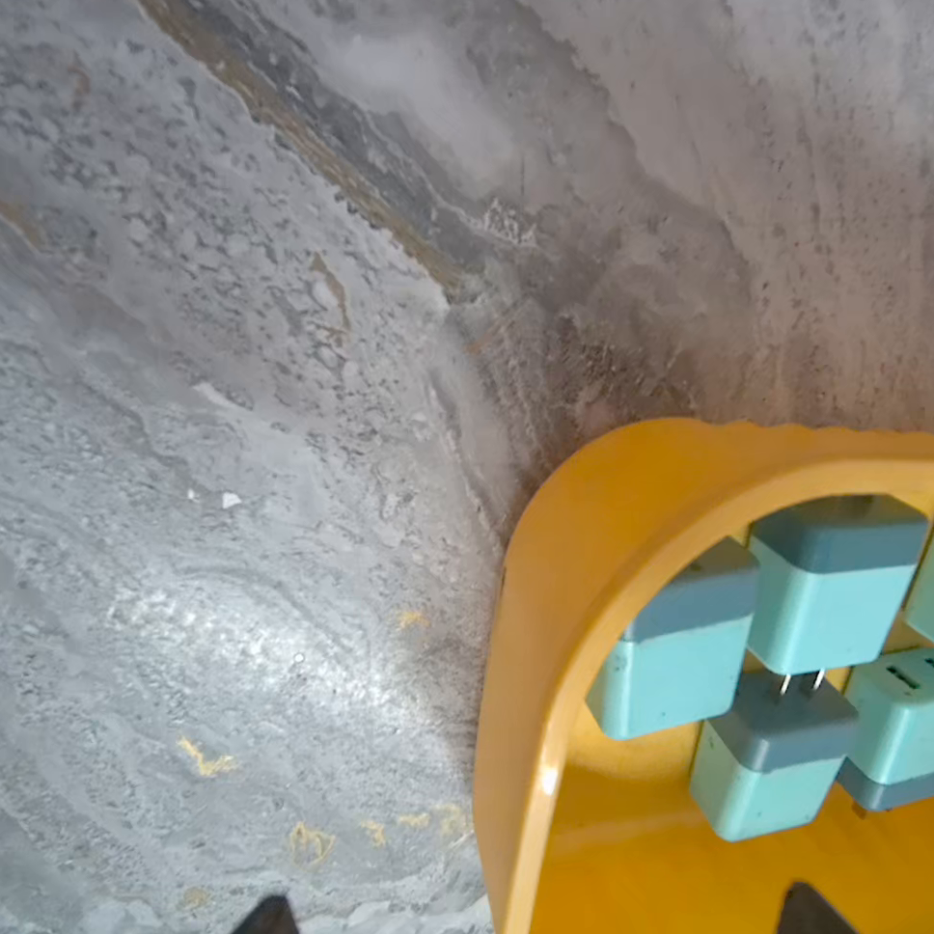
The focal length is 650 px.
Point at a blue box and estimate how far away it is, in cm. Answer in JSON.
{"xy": [666, 681], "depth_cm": 16.3}
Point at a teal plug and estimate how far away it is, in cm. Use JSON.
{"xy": [769, 749], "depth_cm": 19.2}
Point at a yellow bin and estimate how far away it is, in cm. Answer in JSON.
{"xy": [634, 906], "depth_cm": 20.3}
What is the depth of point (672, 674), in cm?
16.3
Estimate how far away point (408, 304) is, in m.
0.135
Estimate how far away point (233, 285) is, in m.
0.123
